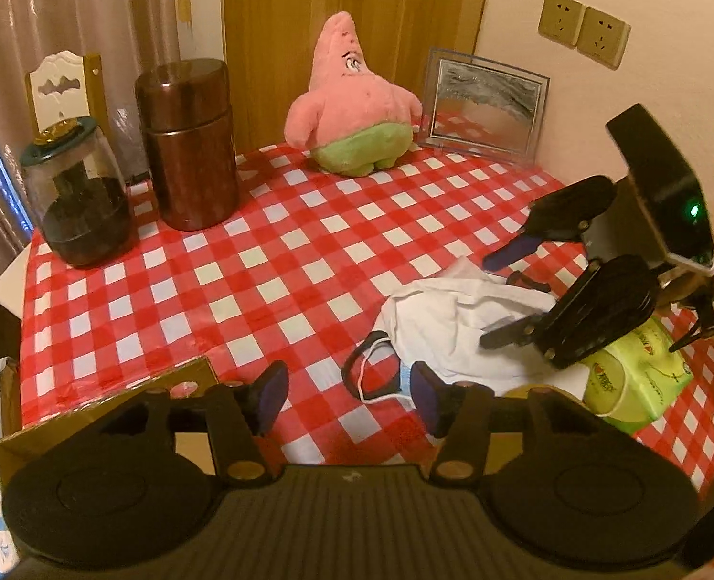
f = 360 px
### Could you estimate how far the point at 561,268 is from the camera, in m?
0.413

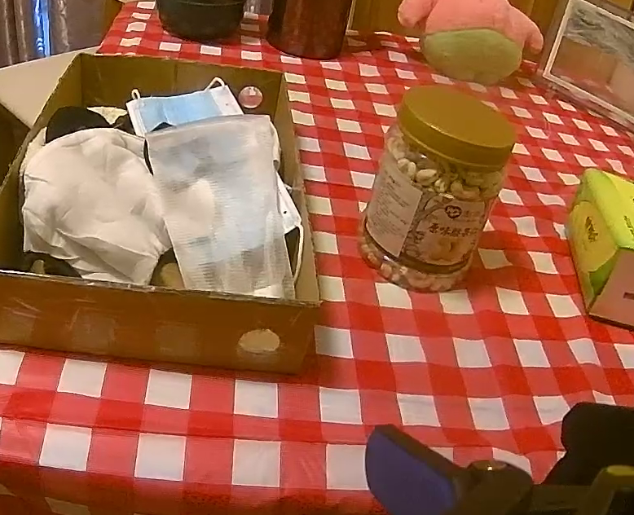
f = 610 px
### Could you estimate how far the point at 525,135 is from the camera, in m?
0.746

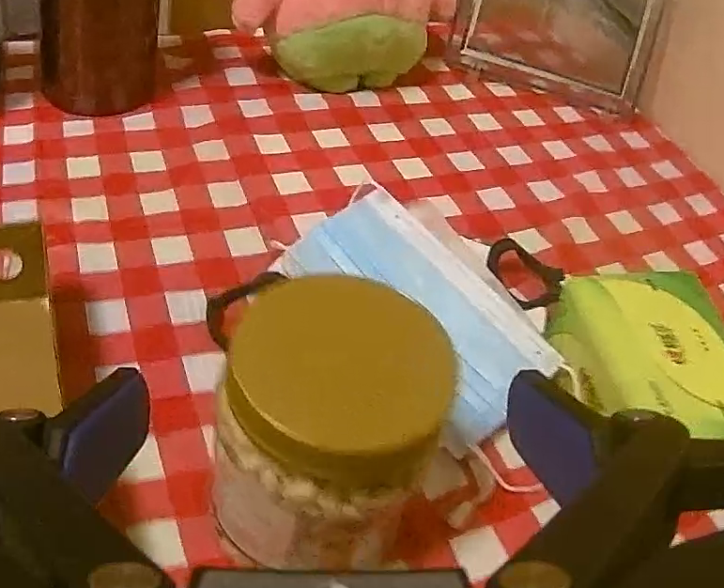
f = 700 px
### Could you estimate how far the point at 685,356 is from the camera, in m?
0.361

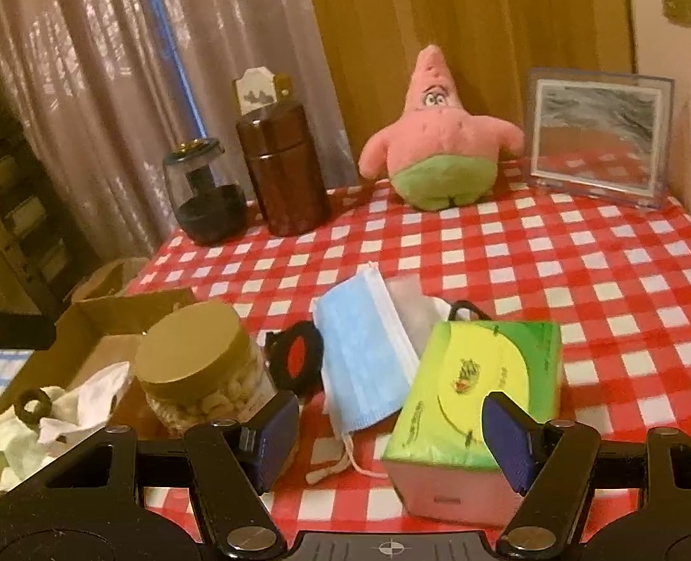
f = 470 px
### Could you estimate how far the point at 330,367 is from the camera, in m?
0.431

